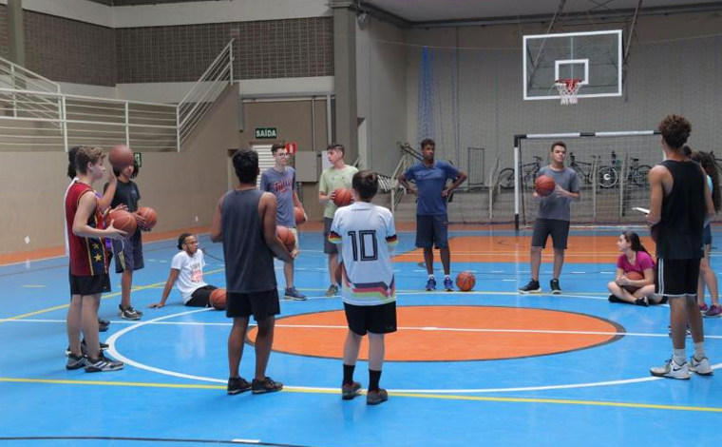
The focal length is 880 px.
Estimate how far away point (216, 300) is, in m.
10.195
